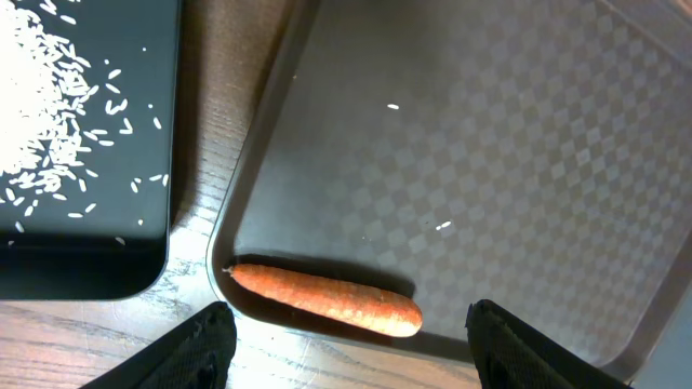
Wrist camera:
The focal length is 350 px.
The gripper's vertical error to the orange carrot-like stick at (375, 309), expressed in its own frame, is 9 centimetres down.
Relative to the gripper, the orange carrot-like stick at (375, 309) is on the right.
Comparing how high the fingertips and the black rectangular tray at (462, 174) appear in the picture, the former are lower.
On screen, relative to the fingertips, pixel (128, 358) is lower.
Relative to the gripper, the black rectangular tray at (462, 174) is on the right.
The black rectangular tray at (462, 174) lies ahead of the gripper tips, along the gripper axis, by 16 centimetres.
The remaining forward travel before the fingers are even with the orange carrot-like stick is 10 centimetres.
